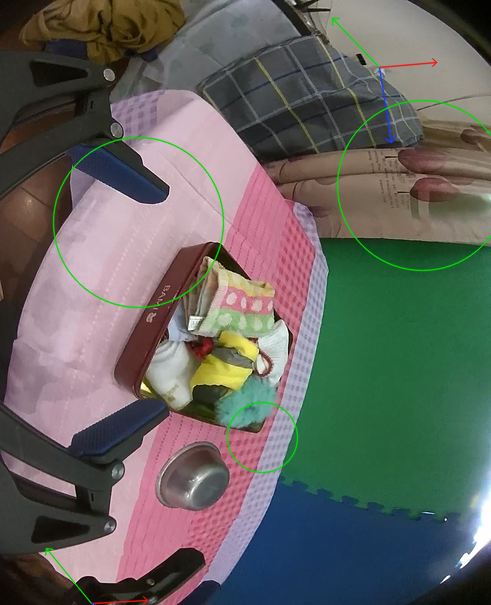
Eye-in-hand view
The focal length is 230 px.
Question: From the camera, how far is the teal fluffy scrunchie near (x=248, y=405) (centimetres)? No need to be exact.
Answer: about 27 cm

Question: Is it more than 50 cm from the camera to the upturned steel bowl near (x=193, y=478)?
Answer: no

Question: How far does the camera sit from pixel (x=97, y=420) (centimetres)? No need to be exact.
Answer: about 18 cm

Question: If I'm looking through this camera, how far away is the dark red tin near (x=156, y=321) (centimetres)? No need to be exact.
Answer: about 20 cm

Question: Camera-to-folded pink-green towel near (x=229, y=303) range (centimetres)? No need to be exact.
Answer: about 22 cm

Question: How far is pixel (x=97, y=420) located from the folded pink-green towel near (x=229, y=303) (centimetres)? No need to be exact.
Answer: about 18 cm

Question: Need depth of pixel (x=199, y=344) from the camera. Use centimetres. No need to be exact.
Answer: about 23 cm

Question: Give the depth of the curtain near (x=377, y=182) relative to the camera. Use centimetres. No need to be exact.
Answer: about 44 cm

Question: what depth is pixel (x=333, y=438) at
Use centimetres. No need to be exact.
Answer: about 48 cm

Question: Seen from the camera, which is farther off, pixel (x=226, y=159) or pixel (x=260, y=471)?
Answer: pixel (x=260, y=471)

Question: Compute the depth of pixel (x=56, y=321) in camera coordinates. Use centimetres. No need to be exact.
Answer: about 16 cm

